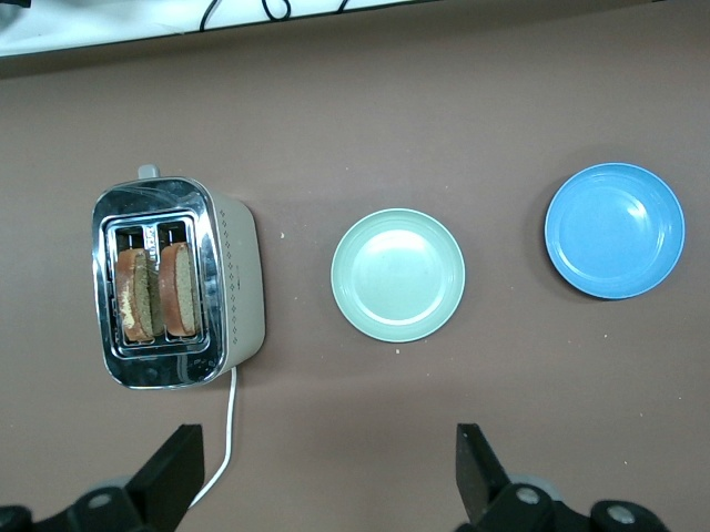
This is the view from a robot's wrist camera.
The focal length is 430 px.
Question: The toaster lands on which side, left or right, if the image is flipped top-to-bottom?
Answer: left

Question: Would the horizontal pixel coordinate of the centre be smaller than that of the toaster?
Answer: no

